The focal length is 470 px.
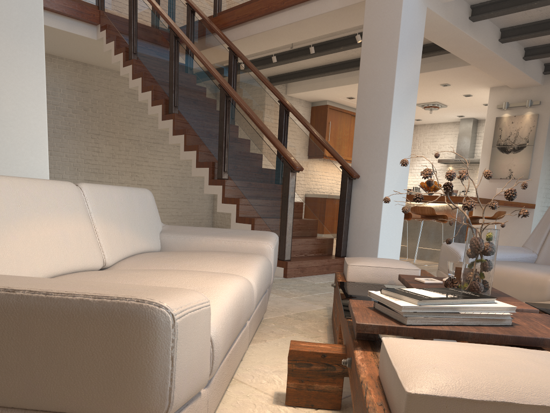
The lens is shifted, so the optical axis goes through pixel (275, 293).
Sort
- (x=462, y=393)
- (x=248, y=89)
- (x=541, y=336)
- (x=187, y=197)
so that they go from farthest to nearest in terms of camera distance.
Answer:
(x=187, y=197) → (x=248, y=89) → (x=541, y=336) → (x=462, y=393)

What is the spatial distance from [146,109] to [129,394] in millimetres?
9148

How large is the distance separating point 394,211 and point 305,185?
1.10m

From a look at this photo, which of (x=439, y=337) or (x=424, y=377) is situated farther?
(x=439, y=337)

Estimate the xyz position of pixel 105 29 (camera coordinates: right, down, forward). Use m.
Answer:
(-2.39, -3.72, 6.59)

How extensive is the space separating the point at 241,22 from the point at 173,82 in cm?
157

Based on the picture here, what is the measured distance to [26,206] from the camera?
162cm

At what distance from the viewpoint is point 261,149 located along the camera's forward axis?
4.66 meters

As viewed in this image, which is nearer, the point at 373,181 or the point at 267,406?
the point at 267,406

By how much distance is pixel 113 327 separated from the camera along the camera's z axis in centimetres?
90

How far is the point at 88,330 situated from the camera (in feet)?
2.98

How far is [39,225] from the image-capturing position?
5.45ft

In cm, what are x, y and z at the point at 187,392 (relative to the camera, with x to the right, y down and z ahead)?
(-20, 22, 105)

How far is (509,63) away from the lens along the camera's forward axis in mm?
6387

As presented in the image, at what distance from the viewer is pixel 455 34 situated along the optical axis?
5438mm

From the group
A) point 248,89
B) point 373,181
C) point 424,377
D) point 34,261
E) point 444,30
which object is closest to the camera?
point 424,377

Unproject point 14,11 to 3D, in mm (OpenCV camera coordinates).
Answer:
(-1275, -1381, 2293)

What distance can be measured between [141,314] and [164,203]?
9.15m

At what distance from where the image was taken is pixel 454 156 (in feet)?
36.7

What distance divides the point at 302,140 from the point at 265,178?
1.08 m

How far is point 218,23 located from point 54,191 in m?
5.88

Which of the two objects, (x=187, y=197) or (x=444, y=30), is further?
(x=187, y=197)

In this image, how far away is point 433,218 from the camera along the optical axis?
647 centimetres
